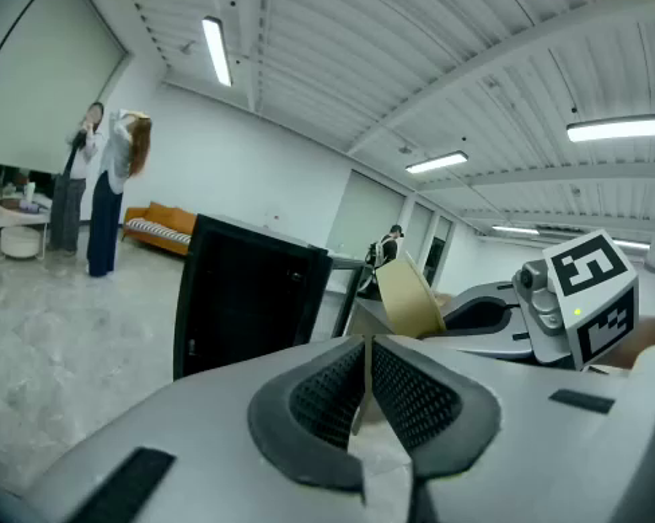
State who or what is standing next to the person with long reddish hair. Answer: Another person, wearing a light top and grey trousers, is standing next to the person with long reddish hair.
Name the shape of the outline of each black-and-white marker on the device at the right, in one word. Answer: Square
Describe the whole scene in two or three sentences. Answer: A gripper's grey and black fingers fill the foreground of a bright indoor room with white walls and a ribbed white ceiling. Two people stand on the left near an orange-brown sofa, and another person is in the background near the middle. A large black box-like object stands beyond the gripper, and a device with black-and-white square markers is on the right.
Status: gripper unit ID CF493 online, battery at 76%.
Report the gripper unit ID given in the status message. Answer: The gripper unit ID is CF493.
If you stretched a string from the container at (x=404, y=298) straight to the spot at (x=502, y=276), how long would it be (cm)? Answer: Close to 609.0cm.
